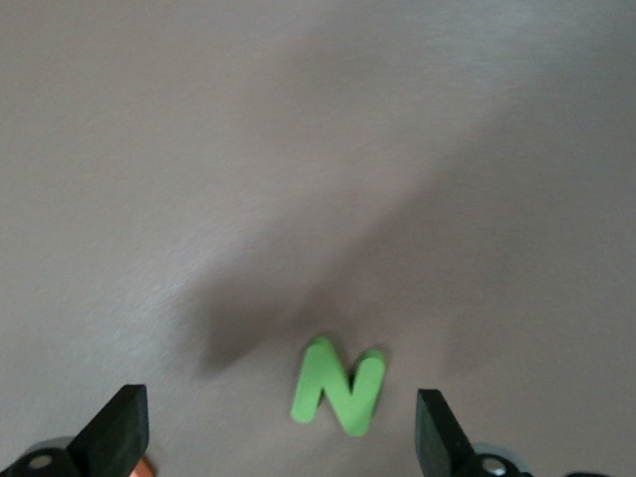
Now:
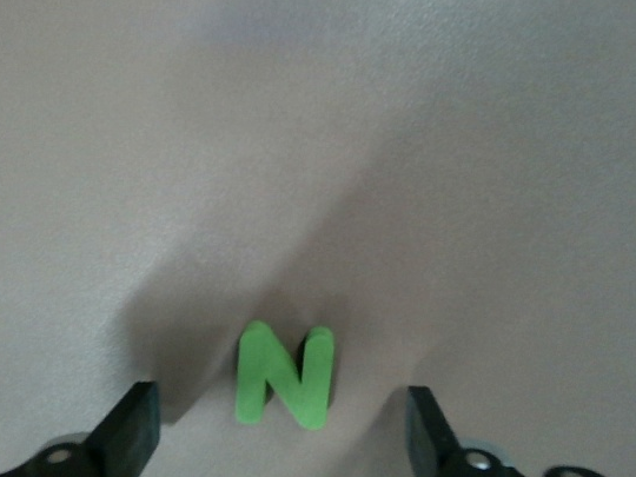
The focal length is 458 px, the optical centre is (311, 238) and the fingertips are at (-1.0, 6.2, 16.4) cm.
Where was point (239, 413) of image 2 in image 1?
[295, 413]
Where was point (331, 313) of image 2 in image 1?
[383, 327]
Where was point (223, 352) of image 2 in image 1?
[285, 357]
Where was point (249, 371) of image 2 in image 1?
[308, 379]
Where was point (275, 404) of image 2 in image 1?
[326, 409]
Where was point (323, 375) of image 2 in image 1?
[373, 385]
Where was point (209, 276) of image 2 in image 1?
[266, 282]
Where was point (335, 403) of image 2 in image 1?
[379, 413]
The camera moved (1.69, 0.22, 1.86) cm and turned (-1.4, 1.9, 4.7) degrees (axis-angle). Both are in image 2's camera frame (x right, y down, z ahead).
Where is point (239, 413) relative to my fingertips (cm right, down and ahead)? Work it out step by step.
Match in image 1: (295, 413)
Lens distortion: small
Corrected for the turn = (295, 413) rotated by (1.4, -1.9, -4.7) degrees = (294, 402)
Shift in x = 294 − 239 = 55 px
Pixels from centre = 294 − 311 = -17 px
Depth = (focal length × move right − pixels from centre × move ahead) ÷ shift = (458 × 1.69 − (-17) × 1.86) ÷ 55 = (774.02 − (-31.62)) ÷ 55 = 805.64 ÷ 55 = 14.6 cm
Right of the camera = (x − centre x) × depth ÷ focal length = (239 − 311) × 14.6 ÷ 458 = -2.3 cm
Down from the camera = (y − centre y) × depth ÷ focal length = (413 − 238) × 14.6 ÷ 458 = 5.6 cm
From the fingertips = (right, down, depth) − fingertips = (-2.3, 5.6, 14.6) − (-1.0, 6.2, 16.4) = (-1.3, -0.6, -1.8) cm
Between the fingers? yes
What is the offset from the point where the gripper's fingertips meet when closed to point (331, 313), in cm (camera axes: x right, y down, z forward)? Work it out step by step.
Match in image 1: (383, 327)
Lens distortion: small
Corrected for the turn = (383, 327) rotated by (1.4, -1.9, -4.7) degrees = (374, 310)
Shift in x = 374 − 331 = 43 px
Pixels from centre = 374 − 311 = 63 px
Depth = (focal length × move right − pixels from centre × move ahead) ÷ shift = (458 × 1.69 − 63 × 1.86) ÷ 43 = (774.02 − 117.18) ÷ 43 = 656.84 ÷ 43 = 15.3 cm
Right of the camera = (x − centre x) × depth ÷ focal length = (331 − 311) × 15.3 ÷ 458 = 0.7 cm
Down from the camera = (y − centre y) × depth ÷ focal length = (313 − 238) × 15.3 ÷ 458 = 2.5 cm
From the fingertips = (right, down, depth) − fingertips = (0.7, 2.5, 15.3) − (-1.0, 6.2, 16.4) = (1.7, -3.7, -1.1) cm
Between the fingers? no
